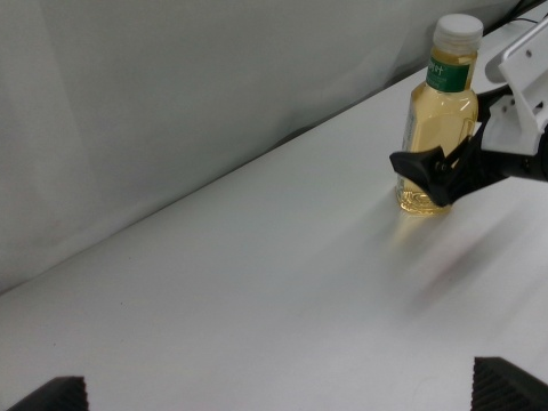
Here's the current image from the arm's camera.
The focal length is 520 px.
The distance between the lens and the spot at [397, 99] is 60.2 centimetres.
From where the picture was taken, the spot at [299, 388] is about 39.9 centimetres away.
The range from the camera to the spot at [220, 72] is 51.9 centimetres.
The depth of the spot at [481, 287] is 43.7 centimetres.
